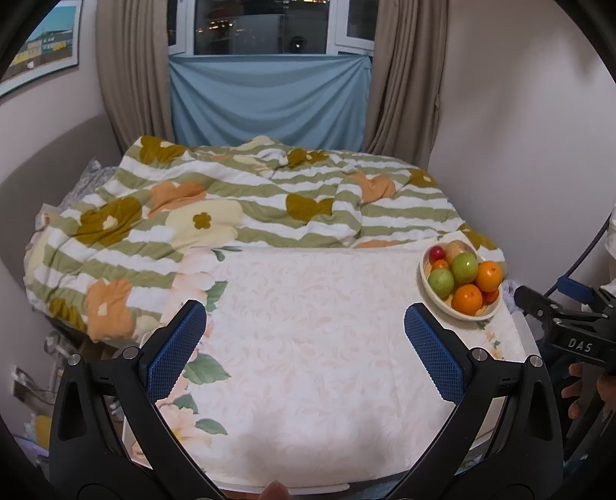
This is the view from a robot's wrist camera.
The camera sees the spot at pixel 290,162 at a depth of 45 inches.
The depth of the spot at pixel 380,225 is 33 inches.
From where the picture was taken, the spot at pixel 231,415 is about 9 inches away.
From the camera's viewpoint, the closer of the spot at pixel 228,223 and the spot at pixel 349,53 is the spot at pixel 228,223.
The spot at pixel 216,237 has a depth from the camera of 29 inches.
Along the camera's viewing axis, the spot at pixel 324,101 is 53 inches out.
